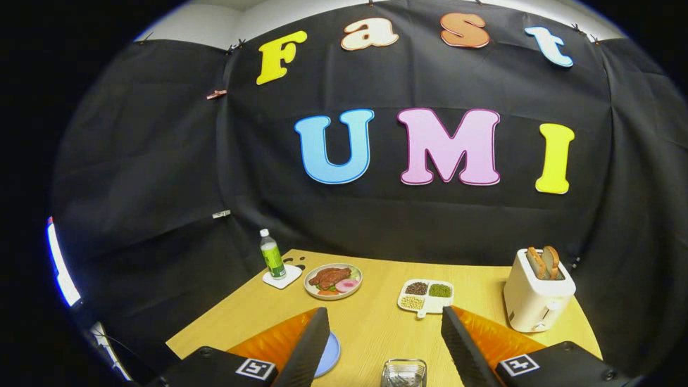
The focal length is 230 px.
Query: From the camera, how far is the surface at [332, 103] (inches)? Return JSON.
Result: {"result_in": 34.7}
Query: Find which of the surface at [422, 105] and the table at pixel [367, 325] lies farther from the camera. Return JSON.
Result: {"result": "surface at [422, 105]"}
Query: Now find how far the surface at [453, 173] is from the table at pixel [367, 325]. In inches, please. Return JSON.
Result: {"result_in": 24.8}
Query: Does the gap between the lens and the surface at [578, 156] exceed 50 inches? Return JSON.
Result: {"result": false}
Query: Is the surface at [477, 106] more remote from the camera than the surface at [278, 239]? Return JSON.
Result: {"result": false}
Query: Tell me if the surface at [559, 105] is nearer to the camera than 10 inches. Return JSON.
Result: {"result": false}
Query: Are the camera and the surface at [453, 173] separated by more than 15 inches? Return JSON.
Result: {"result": true}
